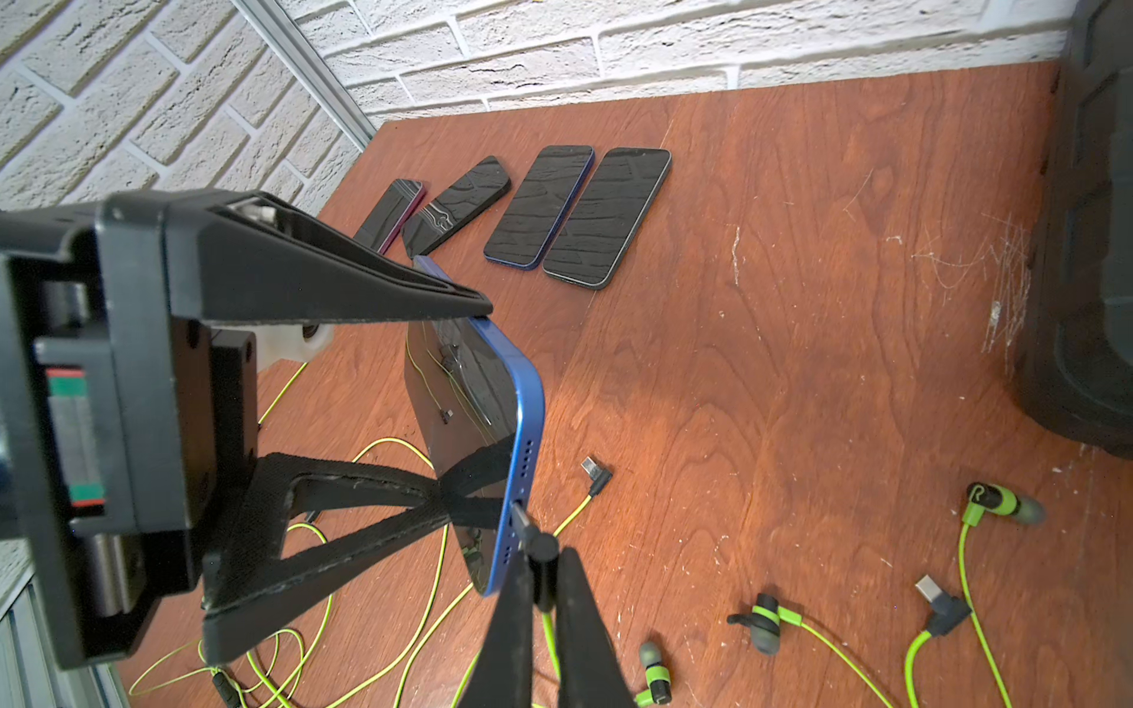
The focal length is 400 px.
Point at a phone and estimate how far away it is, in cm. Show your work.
Pixel: (584, 256)
Endpoints: (570, 282), (645, 148)
Apparent span = √((645 − 570)² + (282 − 148)²) = 154 px
True span ≈ 14.9 cm
Distance from the camera = focal length × true span / apparent span = 400 × 14.9 / 154 = 38.7 cm
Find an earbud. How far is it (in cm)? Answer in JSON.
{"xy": [989, 497], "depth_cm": 18.2}
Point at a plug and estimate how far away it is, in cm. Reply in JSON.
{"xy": [950, 608], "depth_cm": 17.6}
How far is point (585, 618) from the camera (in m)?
0.07
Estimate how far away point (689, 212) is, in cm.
33.8
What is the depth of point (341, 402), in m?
0.40
